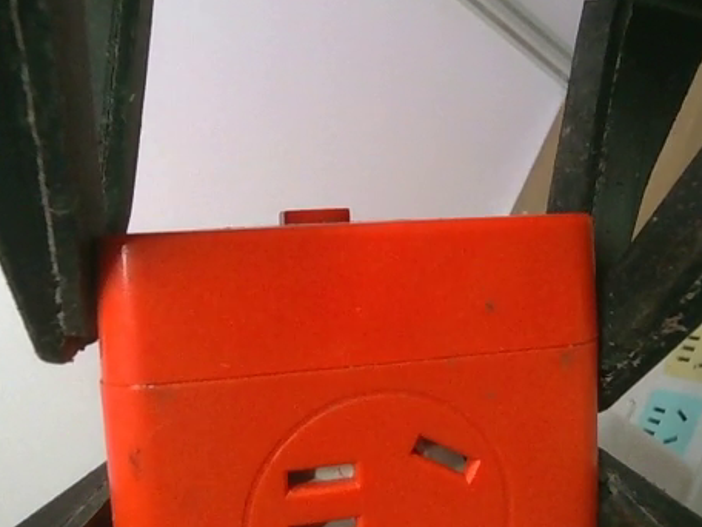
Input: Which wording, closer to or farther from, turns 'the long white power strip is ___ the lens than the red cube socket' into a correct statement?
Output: farther from
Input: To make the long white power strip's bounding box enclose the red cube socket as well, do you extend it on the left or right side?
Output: left
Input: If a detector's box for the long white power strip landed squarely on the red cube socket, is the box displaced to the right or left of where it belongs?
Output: left
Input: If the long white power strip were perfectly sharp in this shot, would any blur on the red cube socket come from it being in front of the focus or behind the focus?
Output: in front of the focus
